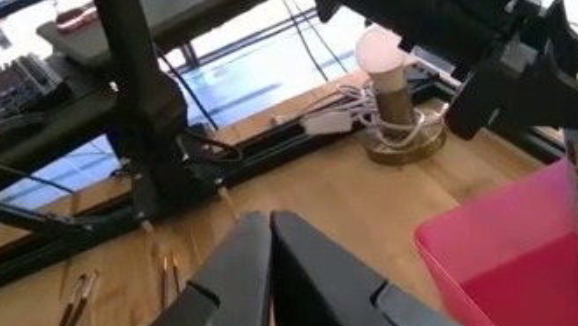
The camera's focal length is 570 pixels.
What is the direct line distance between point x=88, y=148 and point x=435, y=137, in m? 0.633
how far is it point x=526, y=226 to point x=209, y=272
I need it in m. 0.468
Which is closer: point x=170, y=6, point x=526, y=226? point x=526, y=226
